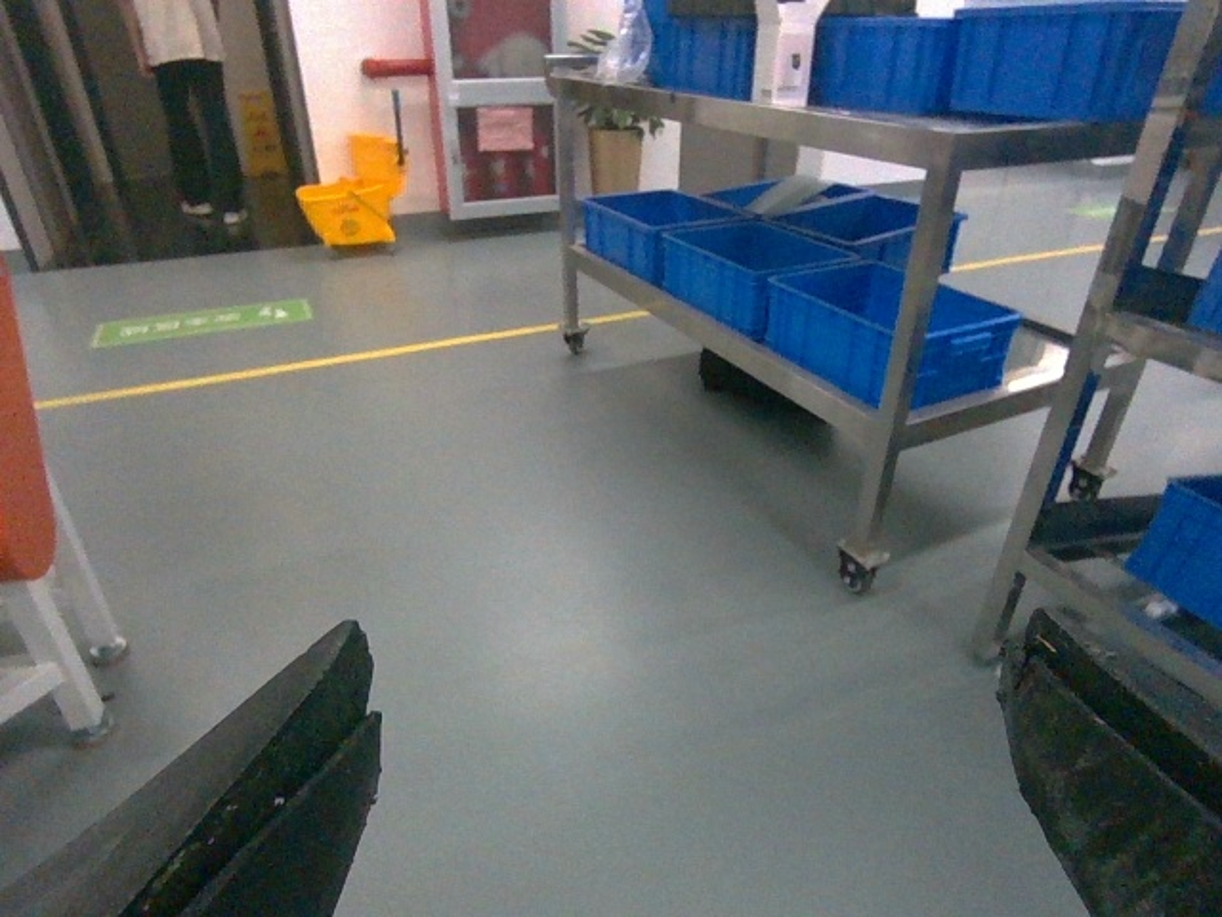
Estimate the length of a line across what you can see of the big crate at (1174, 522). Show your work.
Physical span ~ 19.0 cm
Endpoints: (1174, 480), (1174, 600)
Span in pixels = 600 - 480 = 120 px
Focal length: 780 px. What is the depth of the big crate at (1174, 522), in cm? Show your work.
Depth = focal length * physical span / span in pixels = 780 * 19.0 / 120 = 123.5 cm
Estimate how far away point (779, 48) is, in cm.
163.3
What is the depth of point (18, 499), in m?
0.939
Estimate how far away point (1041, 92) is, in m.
1.371
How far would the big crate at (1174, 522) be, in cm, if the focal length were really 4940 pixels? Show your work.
Depth = focal length * physical span / span in pixels = 4940 * 19.0 / 120 = 782.2 cm
